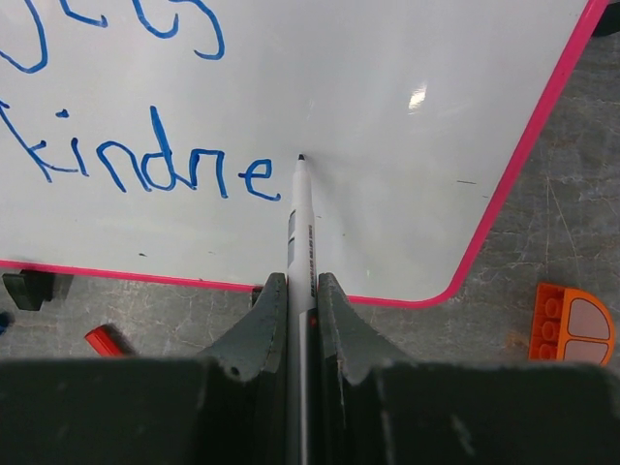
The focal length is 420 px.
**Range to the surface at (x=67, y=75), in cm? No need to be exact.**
17 cm

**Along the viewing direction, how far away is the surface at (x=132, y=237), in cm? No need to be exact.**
24 cm

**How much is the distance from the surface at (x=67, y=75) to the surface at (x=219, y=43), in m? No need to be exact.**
0.07 m

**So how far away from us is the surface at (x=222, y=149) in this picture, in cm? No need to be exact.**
19 cm

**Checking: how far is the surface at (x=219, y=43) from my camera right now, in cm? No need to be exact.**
16 cm

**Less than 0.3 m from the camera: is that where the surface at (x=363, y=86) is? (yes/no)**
yes

